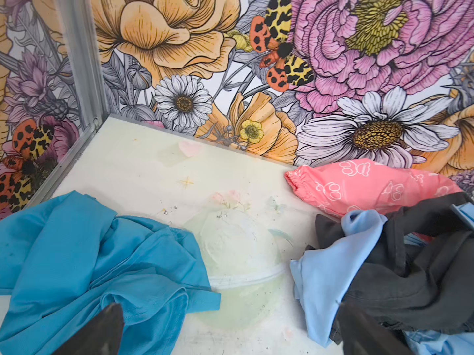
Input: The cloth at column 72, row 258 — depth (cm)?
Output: Roughly 26.8 centimeters
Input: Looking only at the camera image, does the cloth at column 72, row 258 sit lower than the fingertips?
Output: No
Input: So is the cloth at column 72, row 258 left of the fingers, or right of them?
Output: Left
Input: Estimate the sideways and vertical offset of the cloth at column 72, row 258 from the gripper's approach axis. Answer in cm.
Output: 19.0 centimeters left, then 10.1 centimeters down
